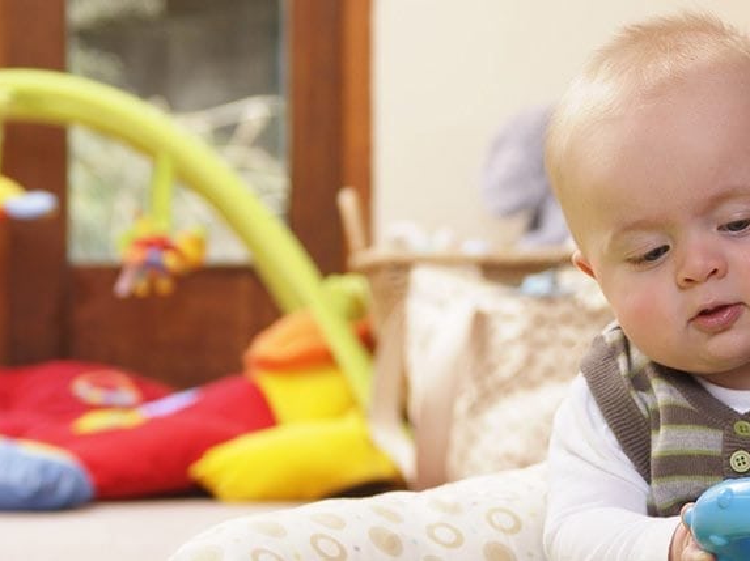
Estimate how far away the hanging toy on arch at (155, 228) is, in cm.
282.4
